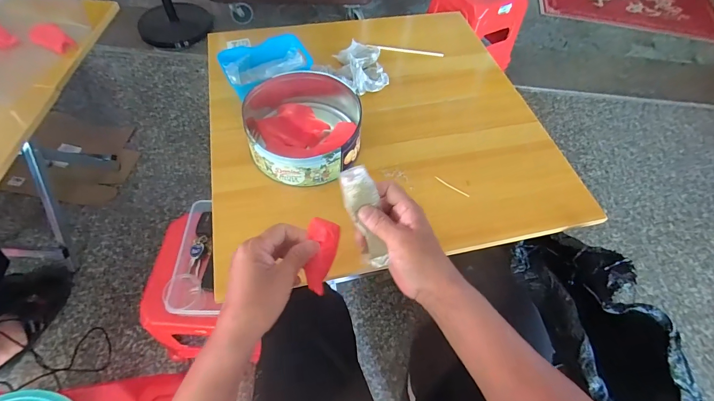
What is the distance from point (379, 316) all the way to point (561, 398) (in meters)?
0.673

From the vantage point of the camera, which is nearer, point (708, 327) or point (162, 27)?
point (708, 327)

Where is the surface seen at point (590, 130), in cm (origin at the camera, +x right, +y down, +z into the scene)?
(93.1, -28.2, 141.4)

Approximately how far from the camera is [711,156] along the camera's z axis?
1.399 meters

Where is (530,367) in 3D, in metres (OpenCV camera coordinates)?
(0.152, 0.147, 0.313)

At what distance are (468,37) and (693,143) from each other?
127.7cm

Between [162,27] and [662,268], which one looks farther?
[162,27]

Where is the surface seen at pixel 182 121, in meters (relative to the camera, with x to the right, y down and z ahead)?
(-0.659, -0.298, 1.275)

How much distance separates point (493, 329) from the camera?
1.042 feet

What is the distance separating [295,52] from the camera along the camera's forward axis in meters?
0.649

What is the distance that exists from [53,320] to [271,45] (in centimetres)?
90.6

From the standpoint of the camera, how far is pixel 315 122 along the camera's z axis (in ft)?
1.956

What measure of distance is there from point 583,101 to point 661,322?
127.1 centimetres

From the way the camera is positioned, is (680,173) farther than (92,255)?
Yes

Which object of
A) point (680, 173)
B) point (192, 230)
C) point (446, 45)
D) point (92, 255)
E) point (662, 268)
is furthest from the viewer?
point (680, 173)

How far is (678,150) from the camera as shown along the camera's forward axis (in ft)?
4.641

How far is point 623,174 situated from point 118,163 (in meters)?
1.793

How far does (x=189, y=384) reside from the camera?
28.1cm

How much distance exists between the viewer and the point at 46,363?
82.6 centimetres

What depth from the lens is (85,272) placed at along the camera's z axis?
0.959 m

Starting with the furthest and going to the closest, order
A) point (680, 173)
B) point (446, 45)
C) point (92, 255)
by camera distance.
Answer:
1. point (680, 173)
2. point (92, 255)
3. point (446, 45)

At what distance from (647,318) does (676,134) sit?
4.498 ft

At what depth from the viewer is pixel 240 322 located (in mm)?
298
